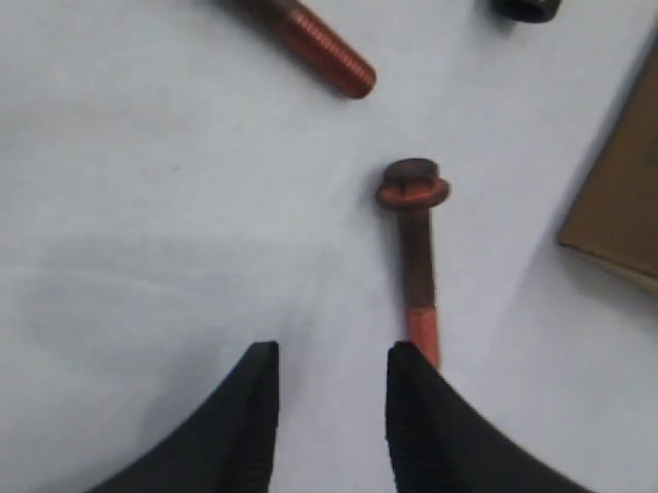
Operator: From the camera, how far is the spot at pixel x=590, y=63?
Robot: 16.4 cm
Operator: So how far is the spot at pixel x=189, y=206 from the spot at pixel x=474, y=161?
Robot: 8.7 cm
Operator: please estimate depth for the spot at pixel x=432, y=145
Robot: 14.9 cm
